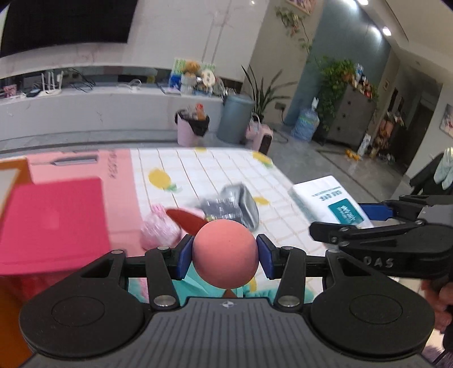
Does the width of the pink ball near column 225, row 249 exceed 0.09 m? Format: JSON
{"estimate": false}
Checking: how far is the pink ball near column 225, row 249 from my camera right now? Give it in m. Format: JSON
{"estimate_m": 0.121}
